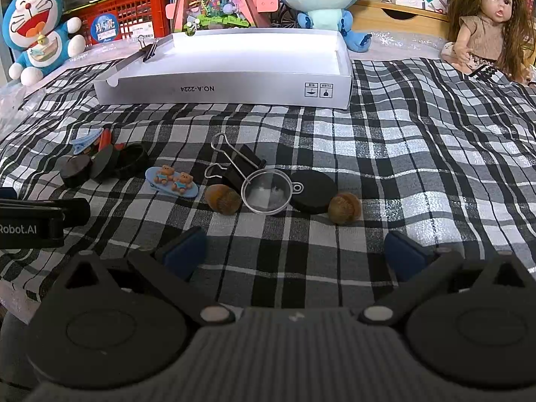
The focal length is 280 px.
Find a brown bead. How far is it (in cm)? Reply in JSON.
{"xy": [345, 207], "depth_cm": 15.8}
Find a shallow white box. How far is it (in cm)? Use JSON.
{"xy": [304, 54], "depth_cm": 39.7}
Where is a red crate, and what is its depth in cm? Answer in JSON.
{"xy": [143, 5], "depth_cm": 48.4}
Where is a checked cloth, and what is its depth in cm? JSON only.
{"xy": [475, 164], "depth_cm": 20.8}
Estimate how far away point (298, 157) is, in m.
0.204
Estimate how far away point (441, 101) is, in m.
0.292
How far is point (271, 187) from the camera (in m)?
0.182
